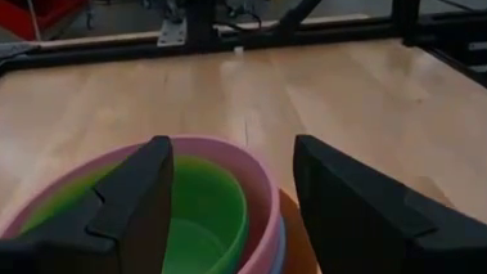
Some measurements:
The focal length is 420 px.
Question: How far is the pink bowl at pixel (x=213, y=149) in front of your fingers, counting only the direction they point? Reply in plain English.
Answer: Counting only the direction the gripper points, the pink bowl at pixel (x=213, y=149) is ahead of the jaw tips by 0.131 m.

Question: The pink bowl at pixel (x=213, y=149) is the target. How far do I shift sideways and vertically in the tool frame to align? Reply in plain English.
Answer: The alignment correction needed for the pink bowl at pixel (x=213, y=149) in the tool frame is 0.003 m to the left and 0.071 m down.

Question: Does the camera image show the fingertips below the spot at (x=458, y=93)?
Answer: Yes.

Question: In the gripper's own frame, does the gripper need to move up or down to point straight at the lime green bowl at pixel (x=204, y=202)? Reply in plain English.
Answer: For pointing at the lime green bowl at pixel (x=204, y=202), the required vertical shift in the end effector's frame is down.

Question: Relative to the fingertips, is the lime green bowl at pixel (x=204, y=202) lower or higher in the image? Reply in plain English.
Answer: The lime green bowl at pixel (x=204, y=202) is lower in the image.

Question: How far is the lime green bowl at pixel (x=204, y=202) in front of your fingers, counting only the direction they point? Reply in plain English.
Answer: Counting only the direction the gripper points, the lime green bowl at pixel (x=204, y=202) is ahead of the jaw tips by 0.128 m.

